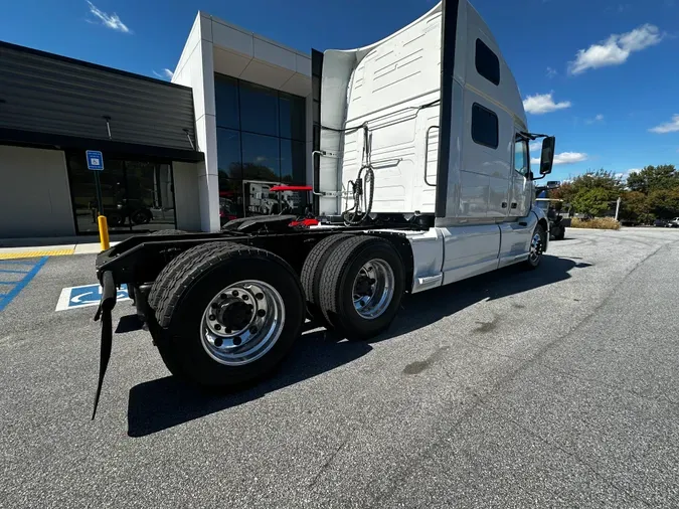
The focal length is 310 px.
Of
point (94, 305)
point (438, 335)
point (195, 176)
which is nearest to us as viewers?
point (438, 335)

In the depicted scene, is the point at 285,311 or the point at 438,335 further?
the point at 438,335

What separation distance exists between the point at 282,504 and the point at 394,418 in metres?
0.84

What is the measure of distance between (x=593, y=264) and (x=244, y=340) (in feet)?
29.0

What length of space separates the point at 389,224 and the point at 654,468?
343cm

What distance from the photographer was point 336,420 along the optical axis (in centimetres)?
195

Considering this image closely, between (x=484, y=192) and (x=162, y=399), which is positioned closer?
(x=162, y=399)

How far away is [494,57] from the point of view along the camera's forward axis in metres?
4.49

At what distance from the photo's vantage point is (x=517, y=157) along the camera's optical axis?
214 inches

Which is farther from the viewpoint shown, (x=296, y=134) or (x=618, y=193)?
(x=618, y=193)

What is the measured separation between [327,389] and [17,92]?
12.9 metres

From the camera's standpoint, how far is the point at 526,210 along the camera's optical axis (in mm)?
6129

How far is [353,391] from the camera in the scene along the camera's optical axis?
226 cm

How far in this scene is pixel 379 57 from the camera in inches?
183

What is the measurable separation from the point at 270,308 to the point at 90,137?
11107mm

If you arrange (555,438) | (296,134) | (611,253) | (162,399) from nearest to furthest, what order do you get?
1. (555,438)
2. (162,399)
3. (611,253)
4. (296,134)

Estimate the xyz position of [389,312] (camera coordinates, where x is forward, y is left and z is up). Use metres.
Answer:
(3.38, -0.55, -0.64)

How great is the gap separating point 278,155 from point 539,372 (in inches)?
587

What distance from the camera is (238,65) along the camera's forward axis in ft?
42.2

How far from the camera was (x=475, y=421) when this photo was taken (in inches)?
76.4

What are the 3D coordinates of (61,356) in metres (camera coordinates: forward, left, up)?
(2.74, 2.47, -0.91)

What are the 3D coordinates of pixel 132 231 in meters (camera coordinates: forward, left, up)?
(11.91, 8.02, 0.88)

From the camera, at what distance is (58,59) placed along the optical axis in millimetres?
9852
